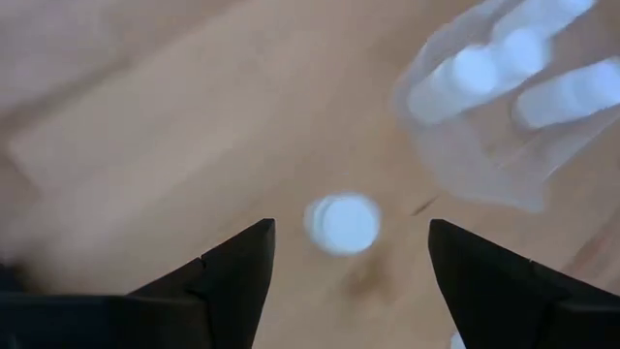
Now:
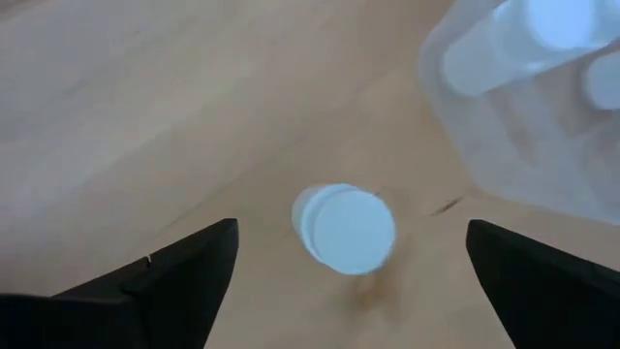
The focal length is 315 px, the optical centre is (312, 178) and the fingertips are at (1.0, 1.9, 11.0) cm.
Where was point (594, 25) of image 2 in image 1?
[499, 75]
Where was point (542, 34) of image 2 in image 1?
[466, 83]
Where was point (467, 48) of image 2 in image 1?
[421, 93]
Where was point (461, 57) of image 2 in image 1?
[418, 99]
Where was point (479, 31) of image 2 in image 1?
[428, 81]
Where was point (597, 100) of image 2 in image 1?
[529, 123]
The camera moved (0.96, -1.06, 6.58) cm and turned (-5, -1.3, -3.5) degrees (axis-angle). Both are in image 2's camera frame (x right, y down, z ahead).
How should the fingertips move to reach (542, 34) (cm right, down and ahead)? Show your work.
Match in image 1: (466, 83)
Lens distortion: small
With the camera's turn undone = (466, 83) rotated by (5, 1.3, 3.5) degrees = (486, 61)
Parallax in x = 486 - 542 = -56 px
Pixels from centre = 486 - 312 = 174 px
Depth = (focal length * move right - pixels from centre * move ahead) / parallax = (315 * 0.96 - 174 * 6.58) / (-56) = (302.4 - 1144.92) / (-56) = -842.52 / (-56) = 15.0 cm
Right of the camera ≈ 11.1 cm
Down from the camera ≈ -6.9 cm
From the fingertips = (right, down, depth) - fingertips = (11.1, -6.9, 15.0) - (1.0, 1.9, 11.0) = (10.1, -8.8, 4.0) cm
Between the fingers? no
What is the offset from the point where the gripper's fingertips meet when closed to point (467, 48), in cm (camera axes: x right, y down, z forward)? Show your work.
Match in image 1: (421, 93)
Lens distortion: small
With the camera's turn undone = (421, 93) rotated by (5, 1.3, 3.5) degrees = (438, 69)
Parallax in x = 438 - 467 = -29 px
Pixels from centre = 438 - 312 = 126 px
Depth = (focal length * move right - pixels from centre * move ahead) / parallax = (315 * 0.96 - 126 * 6.58) / (-29) = (302.4 - 829.08) / (-29) = -526.68 / (-29) = 18.2 cm
Right of the camera = (x - centre x) * depth / focal length = (467 - 312) * 18.2 / 315 = 9.0 cm
Down from the camera = (y - centre y) * depth / focal length = (48 - 178) * 18.2 / 315 = -7.5 cm
From the fingertips = (right, down, depth) - fingertips = (9.0, -7.5, 18.2) - (1.0, 1.9, 11.0) = (8.0, -9.4, 7.2) cm
Between the fingers? no
